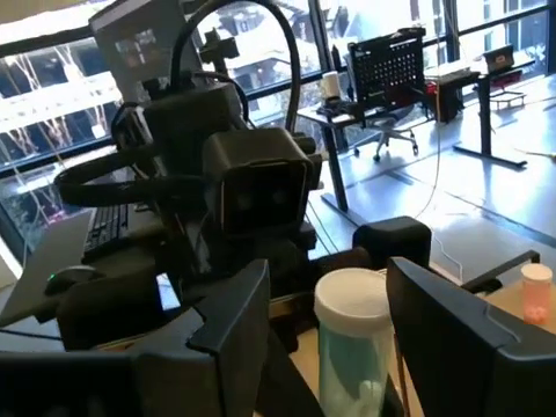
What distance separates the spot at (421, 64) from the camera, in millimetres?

2175

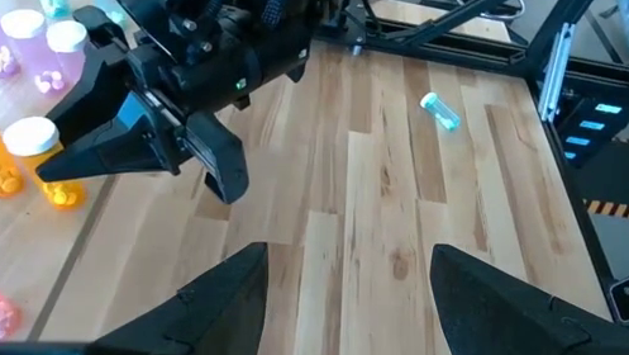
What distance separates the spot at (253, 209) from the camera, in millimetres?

475

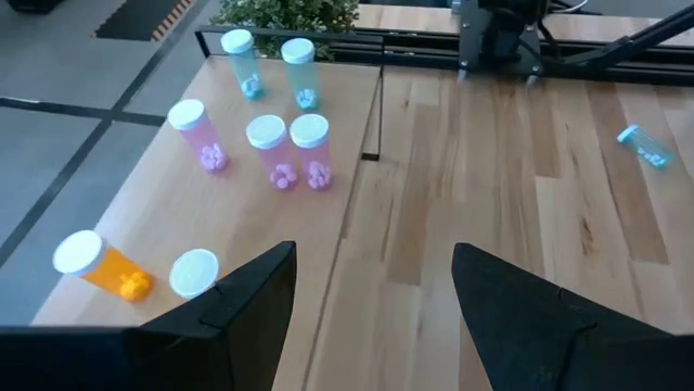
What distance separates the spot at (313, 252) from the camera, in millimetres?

255

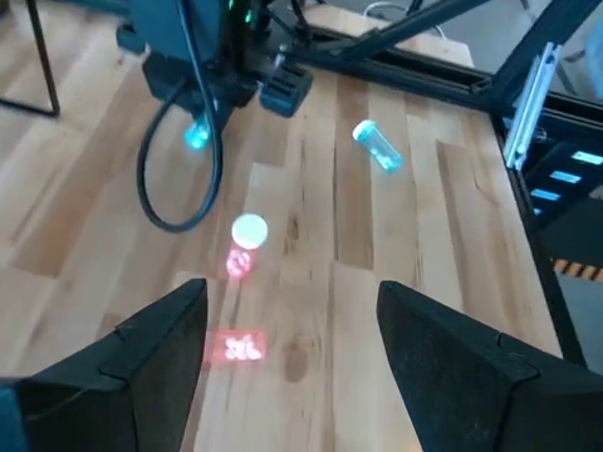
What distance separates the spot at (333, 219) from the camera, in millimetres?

415

